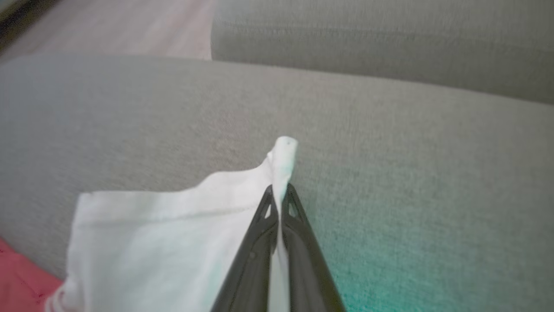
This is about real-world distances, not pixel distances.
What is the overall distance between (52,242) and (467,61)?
0.410m

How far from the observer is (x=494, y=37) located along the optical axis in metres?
0.212

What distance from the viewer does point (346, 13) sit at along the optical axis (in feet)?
0.844

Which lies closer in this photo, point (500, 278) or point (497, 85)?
point (500, 278)

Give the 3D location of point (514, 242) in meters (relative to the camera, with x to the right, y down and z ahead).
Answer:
(0.110, 0.032, 0.093)

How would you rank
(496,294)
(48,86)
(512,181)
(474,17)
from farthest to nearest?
(48,86)
(474,17)
(512,181)
(496,294)

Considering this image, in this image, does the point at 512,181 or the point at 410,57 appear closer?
the point at 512,181

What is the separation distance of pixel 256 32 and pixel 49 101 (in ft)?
0.863

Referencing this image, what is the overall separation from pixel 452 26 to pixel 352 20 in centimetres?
10.8

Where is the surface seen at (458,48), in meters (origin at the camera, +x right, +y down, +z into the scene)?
(0.199, -0.137, 0.224)

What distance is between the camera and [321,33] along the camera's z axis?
26.5 cm

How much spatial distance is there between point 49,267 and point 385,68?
358 mm

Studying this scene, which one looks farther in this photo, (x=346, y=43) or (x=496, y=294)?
(x=346, y=43)

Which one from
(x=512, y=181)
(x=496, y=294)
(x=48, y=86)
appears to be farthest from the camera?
(x=48, y=86)

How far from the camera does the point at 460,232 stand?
0.096 m

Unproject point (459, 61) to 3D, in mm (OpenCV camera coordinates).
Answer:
(204, -125, 229)

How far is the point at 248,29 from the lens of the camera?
30.2cm

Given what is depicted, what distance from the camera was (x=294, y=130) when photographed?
0.144 meters

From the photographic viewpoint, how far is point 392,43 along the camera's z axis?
24.3 cm

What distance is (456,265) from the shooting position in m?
0.089

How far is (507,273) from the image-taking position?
0.087 meters

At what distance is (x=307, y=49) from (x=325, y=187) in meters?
0.235

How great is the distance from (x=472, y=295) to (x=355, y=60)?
26.4 cm
